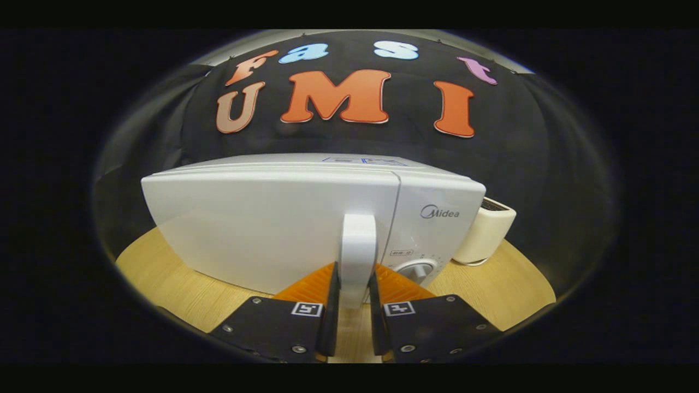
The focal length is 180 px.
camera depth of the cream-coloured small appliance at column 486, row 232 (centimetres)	28.4
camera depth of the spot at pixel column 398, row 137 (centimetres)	57.5
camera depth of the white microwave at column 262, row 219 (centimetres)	13.5
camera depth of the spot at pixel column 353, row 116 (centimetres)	55.9
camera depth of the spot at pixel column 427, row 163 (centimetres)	59.8
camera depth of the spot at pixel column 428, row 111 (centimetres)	52.5
